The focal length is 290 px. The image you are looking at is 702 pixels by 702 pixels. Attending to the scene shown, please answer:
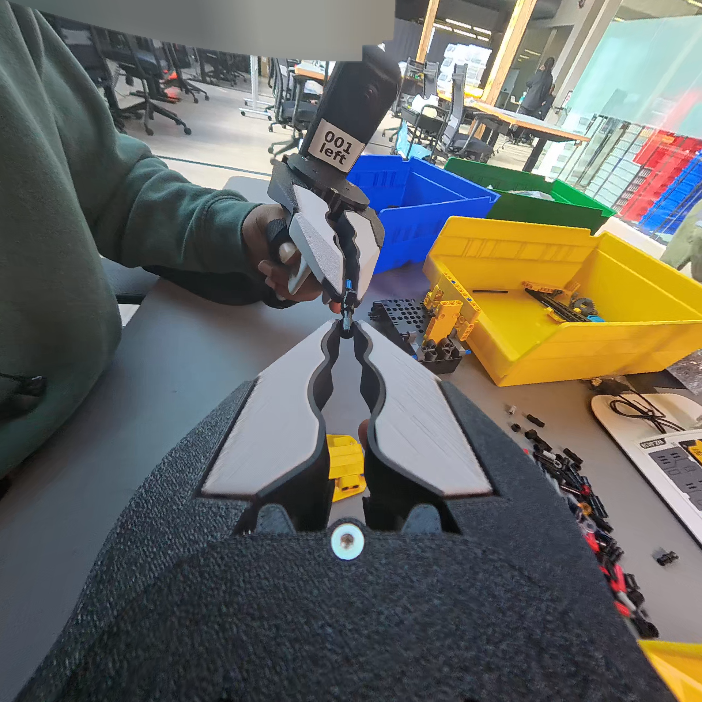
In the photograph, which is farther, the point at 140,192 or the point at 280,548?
the point at 140,192

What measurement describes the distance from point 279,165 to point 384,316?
18.8 cm

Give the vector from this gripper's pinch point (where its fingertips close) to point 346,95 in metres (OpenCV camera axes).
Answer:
(-0.003, -0.165, 0.055)

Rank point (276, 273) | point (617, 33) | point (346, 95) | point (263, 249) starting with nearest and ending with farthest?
point (346, 95), point (276, 273), point (263, 249), point (617, 33)

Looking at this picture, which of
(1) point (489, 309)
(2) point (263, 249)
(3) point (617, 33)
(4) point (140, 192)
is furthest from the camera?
(3) point (617, 33)

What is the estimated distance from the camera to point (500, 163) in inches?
166.14

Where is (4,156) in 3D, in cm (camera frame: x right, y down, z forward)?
(-20.2, -11.3, 17.2)

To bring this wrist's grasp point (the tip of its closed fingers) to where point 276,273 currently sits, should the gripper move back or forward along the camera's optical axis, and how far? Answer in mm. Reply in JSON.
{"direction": "forward", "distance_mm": 106}

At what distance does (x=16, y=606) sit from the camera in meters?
0.15

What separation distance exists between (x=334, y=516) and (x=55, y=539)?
163 mm

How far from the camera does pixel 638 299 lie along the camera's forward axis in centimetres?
41.2

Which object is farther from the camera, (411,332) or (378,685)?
(411,332)

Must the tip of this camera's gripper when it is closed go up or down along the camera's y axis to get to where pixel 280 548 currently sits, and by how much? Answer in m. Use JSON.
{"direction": "down", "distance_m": 0.048}

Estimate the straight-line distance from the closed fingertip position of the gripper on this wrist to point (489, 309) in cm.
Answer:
34.3

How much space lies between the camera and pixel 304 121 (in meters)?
2.81

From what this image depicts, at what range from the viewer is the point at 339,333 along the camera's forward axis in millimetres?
142

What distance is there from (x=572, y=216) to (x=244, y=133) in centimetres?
408.0

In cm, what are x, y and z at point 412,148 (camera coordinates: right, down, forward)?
(47.0, -155.0, 226.0)

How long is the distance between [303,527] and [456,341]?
224 mm

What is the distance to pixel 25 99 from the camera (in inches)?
7.70

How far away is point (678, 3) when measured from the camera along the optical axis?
341.0 centimetres

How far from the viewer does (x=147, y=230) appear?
0.32m

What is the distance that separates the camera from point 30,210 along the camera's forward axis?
184 mm

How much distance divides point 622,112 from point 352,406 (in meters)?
5.97

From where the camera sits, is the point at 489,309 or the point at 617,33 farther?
the point at 617,33

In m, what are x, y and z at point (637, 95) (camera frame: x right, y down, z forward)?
(3.595, -3.196, 3.691)

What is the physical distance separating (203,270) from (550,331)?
45.3cm
